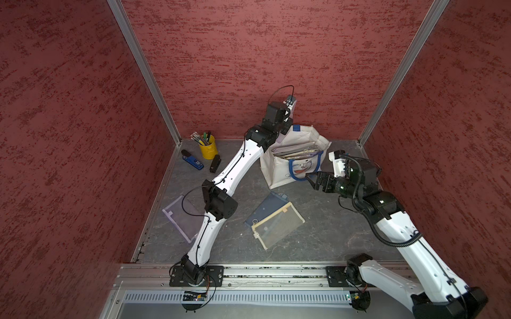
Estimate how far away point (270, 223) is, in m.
0.885
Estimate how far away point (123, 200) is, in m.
0.781
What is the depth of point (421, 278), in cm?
42.6
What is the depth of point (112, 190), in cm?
72.2
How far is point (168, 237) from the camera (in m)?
0.846
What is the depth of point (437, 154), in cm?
73.6
